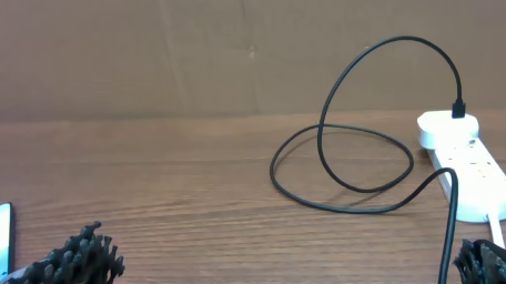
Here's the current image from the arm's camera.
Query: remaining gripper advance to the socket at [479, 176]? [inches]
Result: approximately 10.2 in
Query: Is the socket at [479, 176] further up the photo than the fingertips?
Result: yes
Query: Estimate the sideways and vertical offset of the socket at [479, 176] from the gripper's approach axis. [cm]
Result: right by 20.0 cm, down by 14.1 cm
